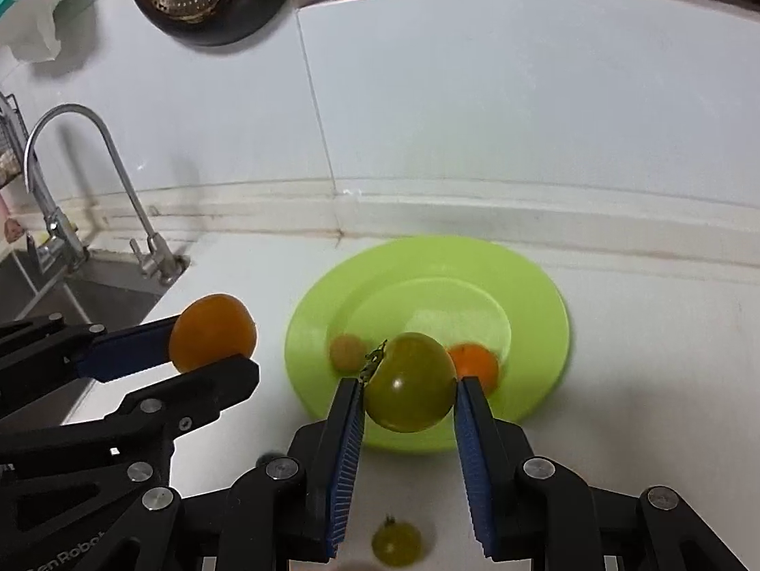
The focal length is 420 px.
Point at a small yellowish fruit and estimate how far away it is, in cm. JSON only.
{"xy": [345, 350], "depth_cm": 29.6}
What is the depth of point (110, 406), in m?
0.302
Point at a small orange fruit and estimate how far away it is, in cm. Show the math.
Position in the image: (475, 360)
Endpoints: (448, 348), (498, 378)
Apparent span = sqrt((498 - 448)^2 + (378 - 348)^2) = 58 px
Real span ≈ 3.8 cm
Depth = focal length * real span / apparent span = 420 * 3.8 / 58 = 27.5 cm
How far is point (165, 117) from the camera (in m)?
0.432
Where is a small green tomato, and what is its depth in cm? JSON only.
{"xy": [396, 542], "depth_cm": 18.9}
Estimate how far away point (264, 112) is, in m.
0.399
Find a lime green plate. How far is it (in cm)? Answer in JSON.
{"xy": [533, 312], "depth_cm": 31.6}
